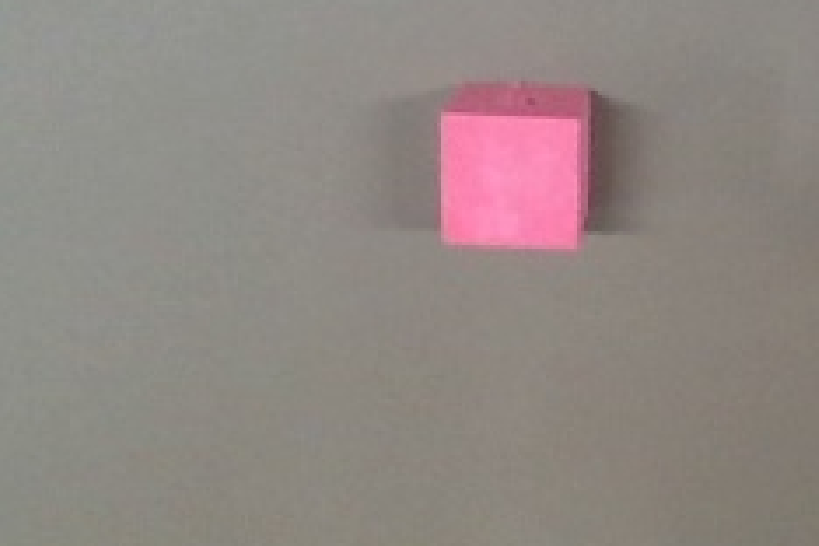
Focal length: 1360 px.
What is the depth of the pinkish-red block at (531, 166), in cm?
58.6
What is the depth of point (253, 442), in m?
0.684
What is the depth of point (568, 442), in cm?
67.5
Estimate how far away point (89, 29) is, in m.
0.635
